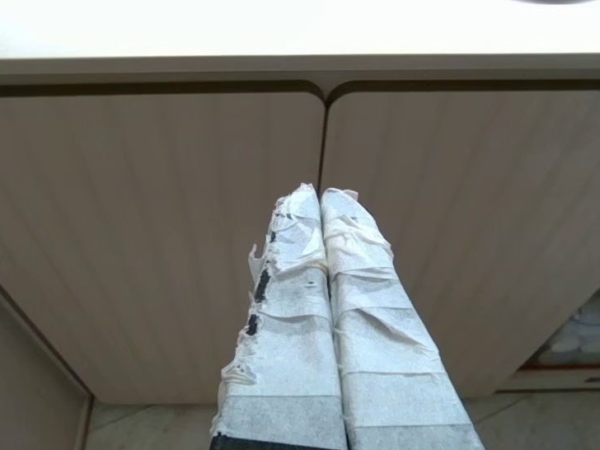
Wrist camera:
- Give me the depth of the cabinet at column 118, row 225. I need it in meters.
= 0.603
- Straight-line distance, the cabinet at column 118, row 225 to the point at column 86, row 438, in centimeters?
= 74.6
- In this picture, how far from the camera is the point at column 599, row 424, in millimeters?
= 1200
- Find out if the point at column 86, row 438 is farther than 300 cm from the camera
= no
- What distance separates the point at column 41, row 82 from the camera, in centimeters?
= 44.9
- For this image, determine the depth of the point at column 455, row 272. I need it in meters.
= 0.721
